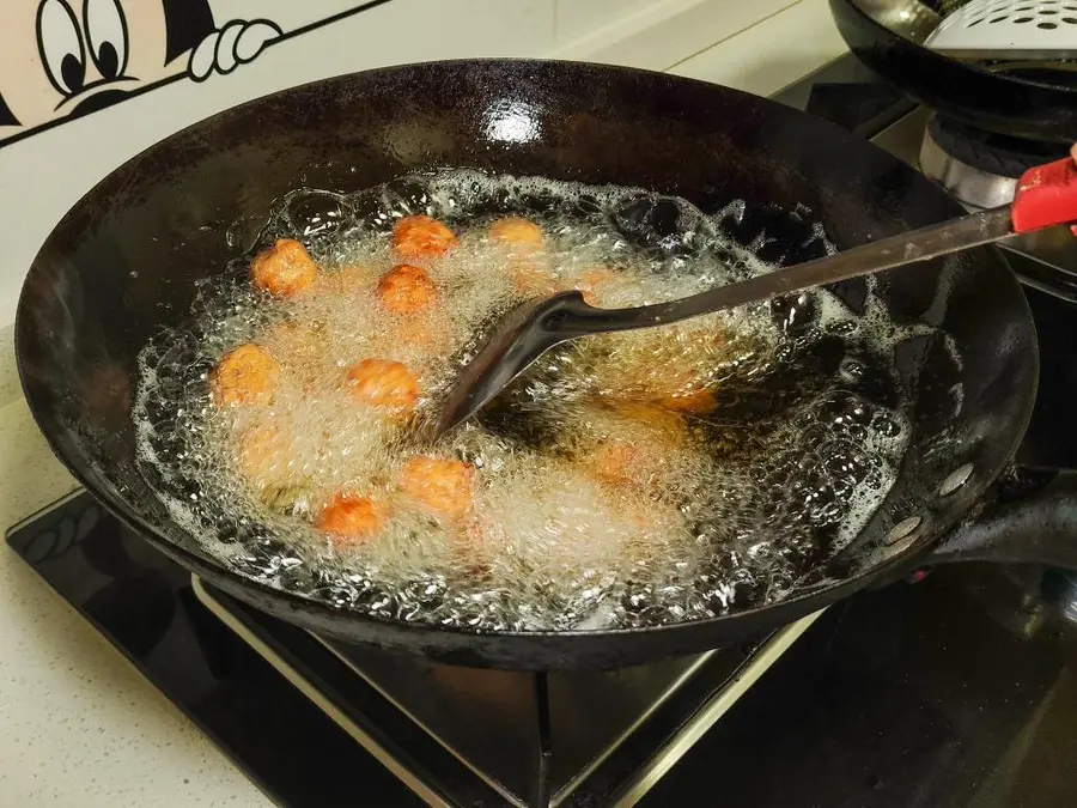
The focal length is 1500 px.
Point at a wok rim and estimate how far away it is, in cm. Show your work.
Location: (424, 629)
Opposite edges: (29, 406), (1012, 456)
Apparent span = sqrt((1012 - 29)^2 + (456 - 406)^2) = 984 px
Actual span ≈ 28.2 cm
Distance from the camera = focal length * actual span / apparent span = 1500 * 28.2 / 984 = 43.0 cm
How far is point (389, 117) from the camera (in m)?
0.622
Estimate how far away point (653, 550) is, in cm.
51.6
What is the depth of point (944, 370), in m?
0.558
